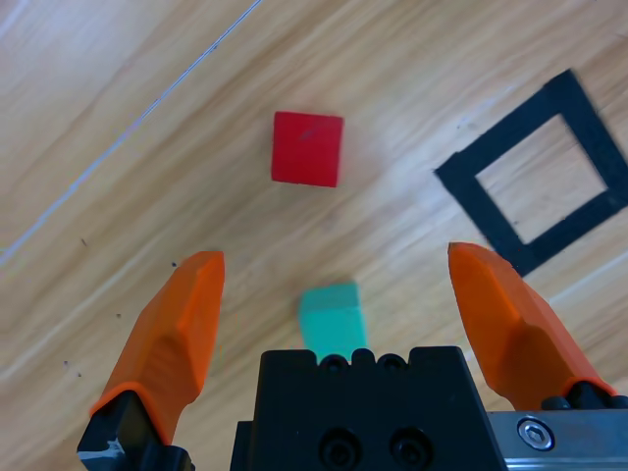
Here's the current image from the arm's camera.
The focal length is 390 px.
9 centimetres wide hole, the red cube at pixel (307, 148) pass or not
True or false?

True.

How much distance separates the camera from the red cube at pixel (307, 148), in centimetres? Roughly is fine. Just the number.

22

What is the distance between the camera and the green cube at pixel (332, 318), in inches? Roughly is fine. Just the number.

10

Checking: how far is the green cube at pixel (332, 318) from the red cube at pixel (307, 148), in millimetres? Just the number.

109

